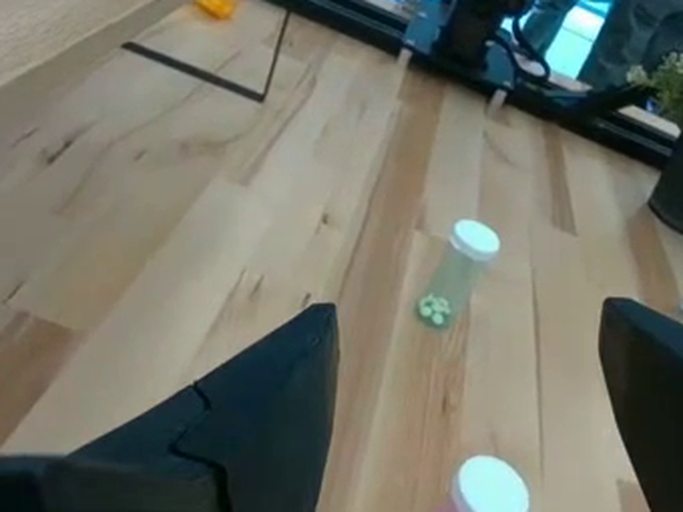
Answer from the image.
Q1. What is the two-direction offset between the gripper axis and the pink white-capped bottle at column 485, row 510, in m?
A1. Aligning the claw with the pink white-capped bottle at column 485, row 510 in the end effector's frame takes 0.015 meters right and 0.112 meters down.

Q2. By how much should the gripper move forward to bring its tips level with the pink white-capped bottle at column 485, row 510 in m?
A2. About 0.075 meters, forward only.

